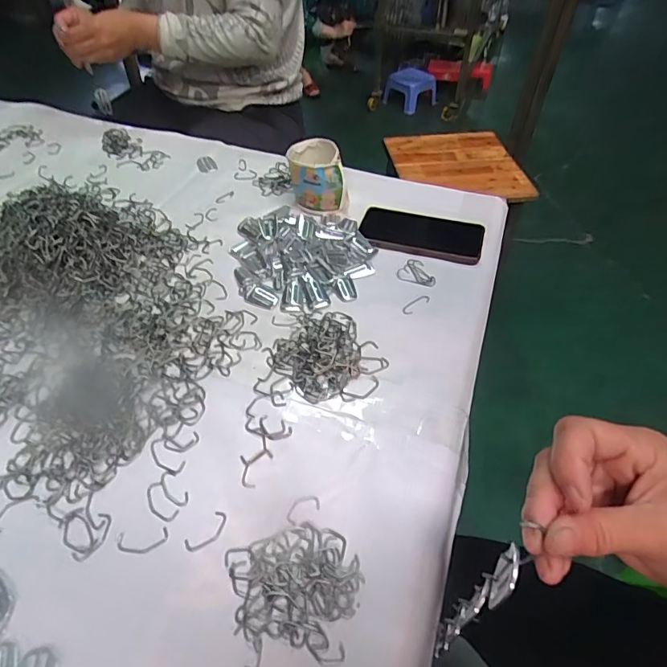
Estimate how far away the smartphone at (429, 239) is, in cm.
63.1
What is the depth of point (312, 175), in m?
0.638
